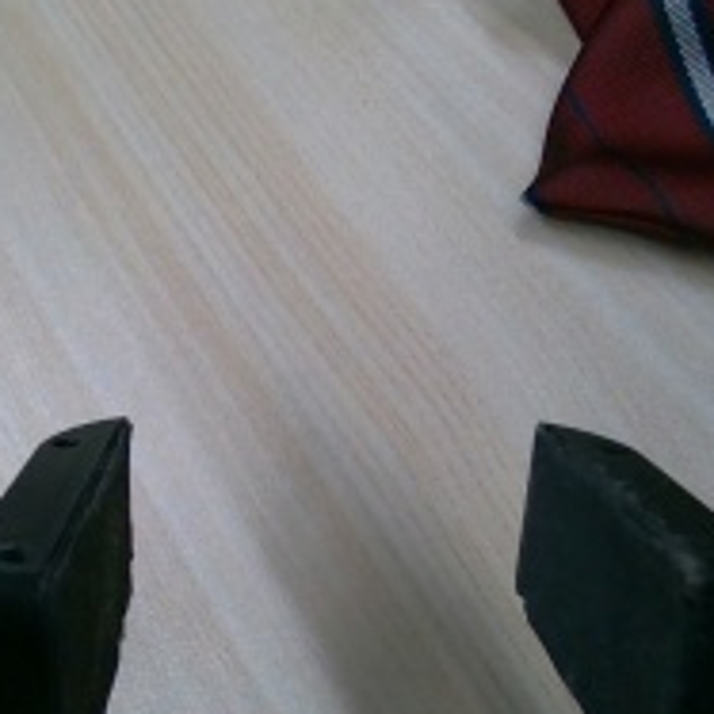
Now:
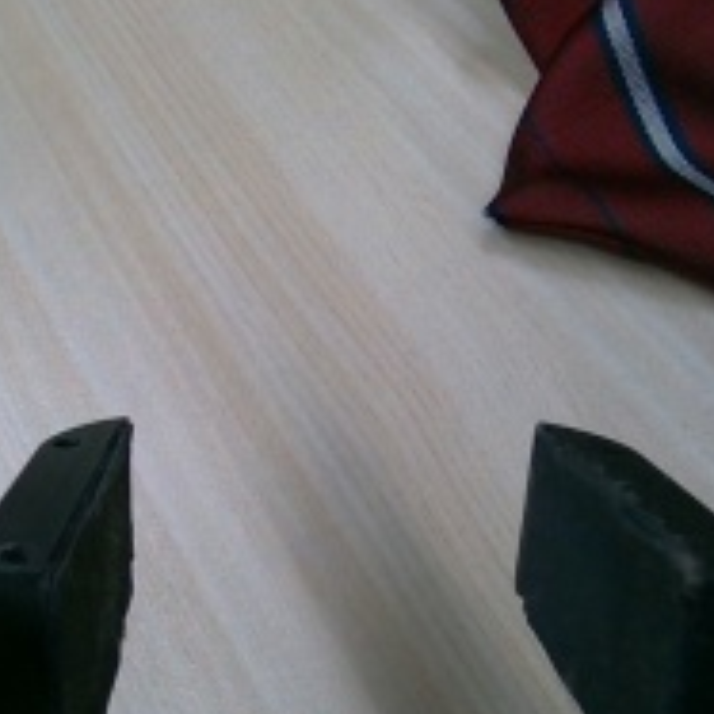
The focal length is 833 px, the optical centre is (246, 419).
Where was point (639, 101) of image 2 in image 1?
[694, 71]
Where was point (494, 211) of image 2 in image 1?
[533, 196]
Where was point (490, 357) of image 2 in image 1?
[529, 357]
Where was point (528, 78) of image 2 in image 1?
[569, 46]
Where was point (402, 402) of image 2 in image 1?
[433, 408]
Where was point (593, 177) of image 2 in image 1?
[644, 158]
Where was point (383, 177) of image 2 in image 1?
[408, 158]
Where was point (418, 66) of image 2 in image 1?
[444, 34]
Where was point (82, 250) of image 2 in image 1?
[78, 241]
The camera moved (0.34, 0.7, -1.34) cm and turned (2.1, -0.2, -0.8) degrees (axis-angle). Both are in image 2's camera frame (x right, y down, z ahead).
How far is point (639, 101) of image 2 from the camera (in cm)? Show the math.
Match in image 1: (694, 71)
Lens distortion: small
Corrected for the turn = (694, 71) rotated by (-2.1, 0.2, 0.8) degrees = (696, 112)
Shift in x = 696 − 639 = 57 px
Pixels from centre = 696 − 246 = 450 px
Depth = (focal length × move right − pixels from centre × move ahead) ÷ shift = (833 × 0.34 − 450 × (-1.34)) ÷ 57 = (283.22 − (-603)) ÷ 57 = 886.22 ÷ 57 = 15.5 cm
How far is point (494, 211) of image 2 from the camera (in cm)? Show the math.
Match in image 1: (533, 196)
Lens distortion: small
Corrected for the turn = (533, 196) rotated by (-2.1, 0.2, 0.8) degrees = (537, 232)
Shift in x = 537 − 494 = 43 px
Pixels from centre = 537 − 246 = 291 px
Depth = (focal length × move right − pixels from centre × move ahead) ÷ shift = (833 × 0.34 − 291 × (-1.34)) ÷ 43 = (283.22 − (-389.94)) ÷ 43 = 673.16 ÷ 43 = 15.7 cm
